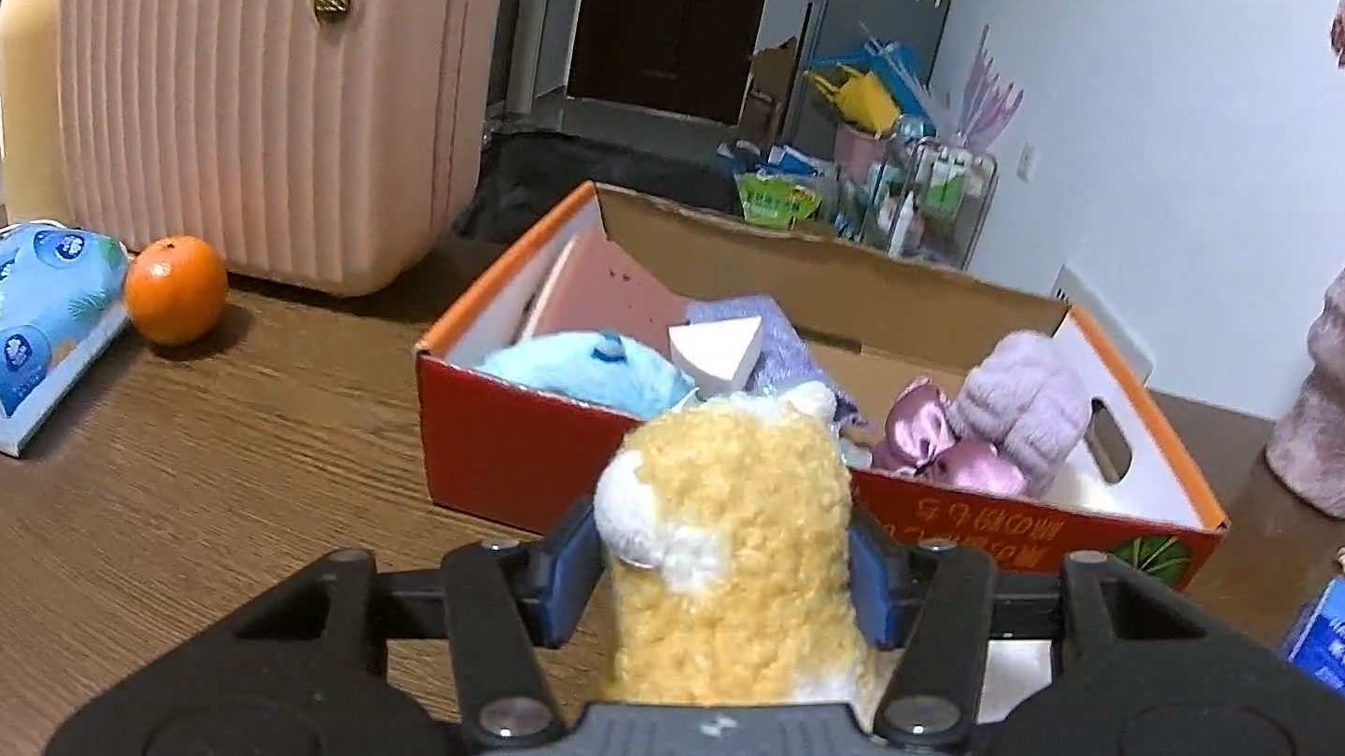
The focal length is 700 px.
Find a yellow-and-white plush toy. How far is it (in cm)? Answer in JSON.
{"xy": [722, 504], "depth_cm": 12.0}
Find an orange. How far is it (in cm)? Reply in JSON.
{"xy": [177, 277], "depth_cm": 27.8}
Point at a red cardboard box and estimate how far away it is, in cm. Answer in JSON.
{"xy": [510, 454], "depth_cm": 23.6}
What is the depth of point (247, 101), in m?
0.295
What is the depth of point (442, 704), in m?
0.184
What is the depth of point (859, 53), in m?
2.451
